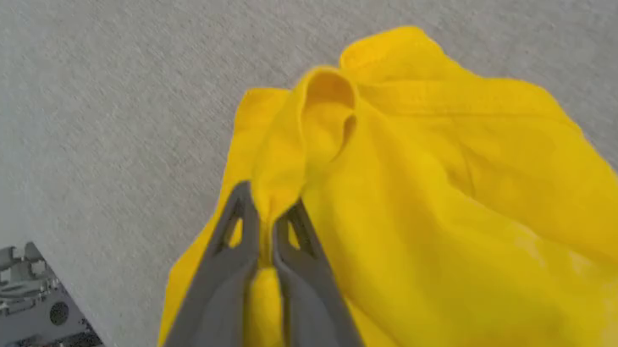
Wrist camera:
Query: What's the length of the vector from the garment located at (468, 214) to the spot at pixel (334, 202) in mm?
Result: The distance is about 37 mm.
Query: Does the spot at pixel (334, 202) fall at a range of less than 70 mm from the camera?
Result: no
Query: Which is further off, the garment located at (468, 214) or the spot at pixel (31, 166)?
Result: Probably the spot at pixel (31, 166).
